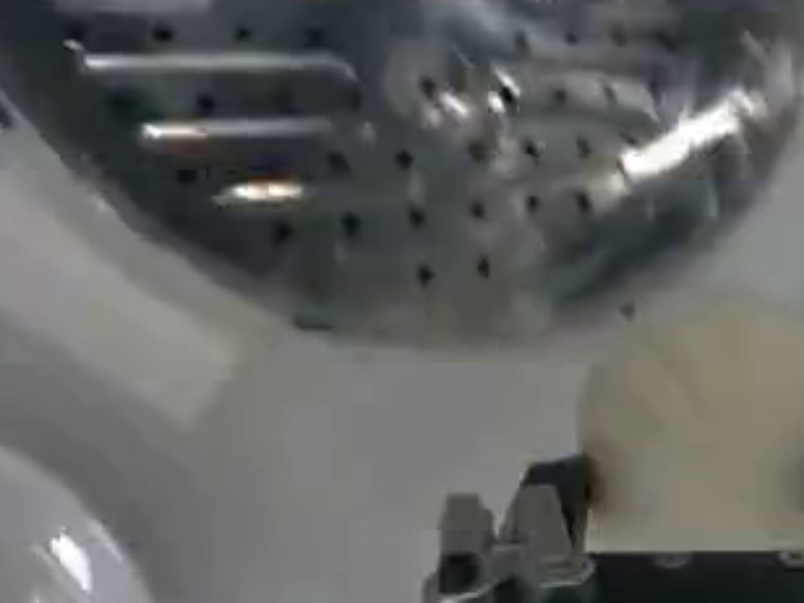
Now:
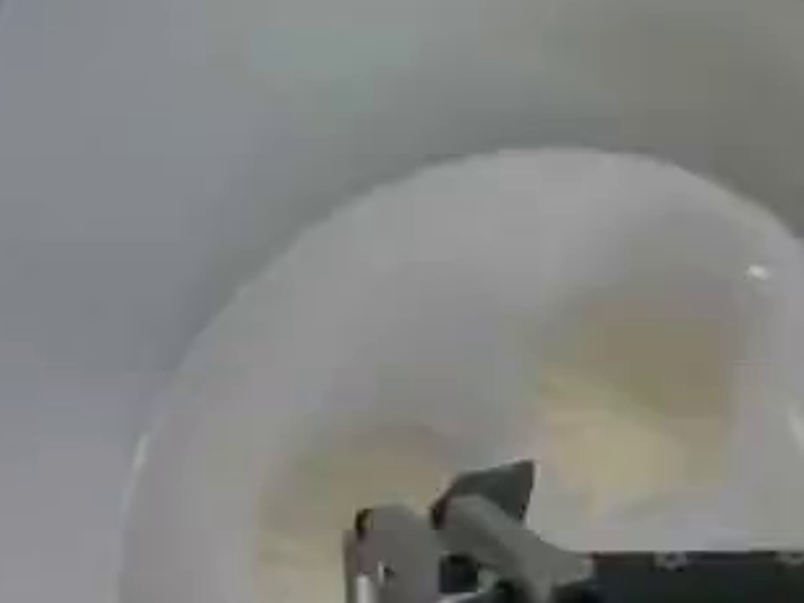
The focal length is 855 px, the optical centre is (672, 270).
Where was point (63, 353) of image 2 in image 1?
out of view
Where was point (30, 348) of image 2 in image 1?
out of view
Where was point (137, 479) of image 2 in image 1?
out of view
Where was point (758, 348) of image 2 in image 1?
out of view
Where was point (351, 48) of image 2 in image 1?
out of view
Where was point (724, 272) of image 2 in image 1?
[8, 529]
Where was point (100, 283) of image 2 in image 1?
out of view
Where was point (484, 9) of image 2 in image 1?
out of view
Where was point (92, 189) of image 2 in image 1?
out of view
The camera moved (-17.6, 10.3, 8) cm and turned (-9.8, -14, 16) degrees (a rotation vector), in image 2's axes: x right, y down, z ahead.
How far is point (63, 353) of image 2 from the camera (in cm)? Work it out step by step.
Same point in image 1: out of view, so can't triangulate
Depth by eye ≈ 29.1 cm
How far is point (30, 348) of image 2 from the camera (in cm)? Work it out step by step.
Same point in image 1: out of view, so can't triangulate
Depth by eye ≈ 28.8 cm
